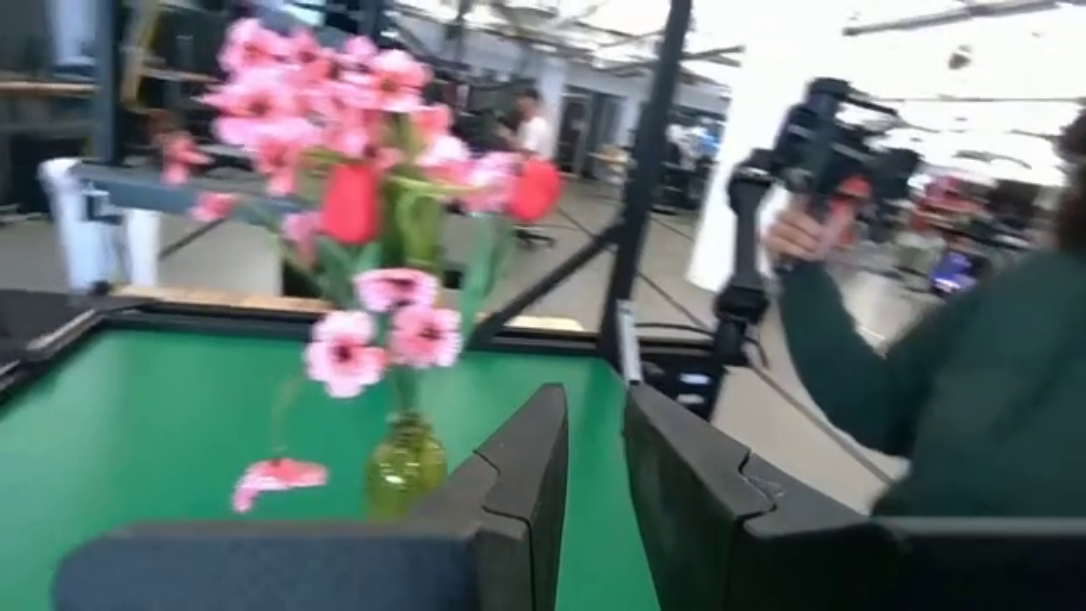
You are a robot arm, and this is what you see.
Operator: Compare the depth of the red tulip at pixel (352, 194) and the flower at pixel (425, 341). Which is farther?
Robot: the red tulip
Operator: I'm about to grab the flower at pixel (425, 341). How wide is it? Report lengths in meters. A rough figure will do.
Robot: 0.03 m
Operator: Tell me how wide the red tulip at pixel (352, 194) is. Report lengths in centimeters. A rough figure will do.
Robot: 3 cm
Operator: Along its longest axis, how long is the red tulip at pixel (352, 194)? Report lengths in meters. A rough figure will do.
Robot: 0.04 m
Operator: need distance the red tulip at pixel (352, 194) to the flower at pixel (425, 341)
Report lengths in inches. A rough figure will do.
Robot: 4 in
